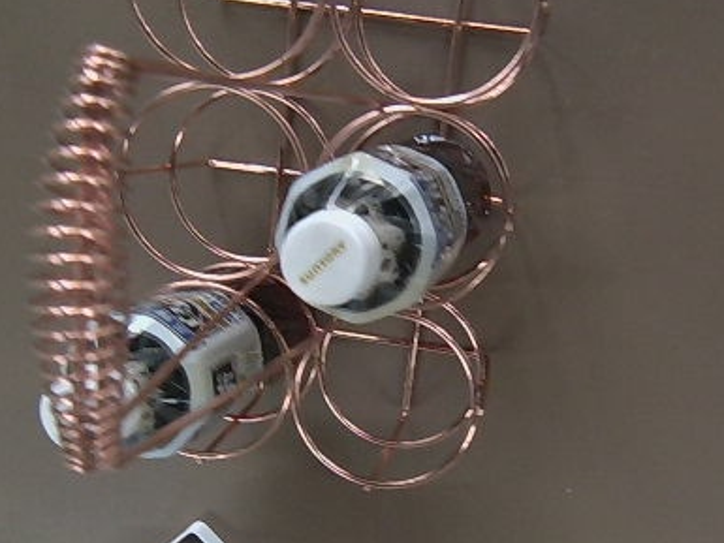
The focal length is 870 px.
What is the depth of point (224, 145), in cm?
48.2
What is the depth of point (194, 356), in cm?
36.5
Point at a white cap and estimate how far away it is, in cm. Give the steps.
Position in the image: (330, 252)
Edge pixels: (284, 276), (376, 239)
Apparent size = √((376 − 284)² + (276 − 239)²) = 99 px
True size ≈ 3.6 cm
Depth = focal length × true size ÷ apparent size = 870 × 3.6 ÷ 99 = 31.6 cm
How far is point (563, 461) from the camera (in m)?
0.518
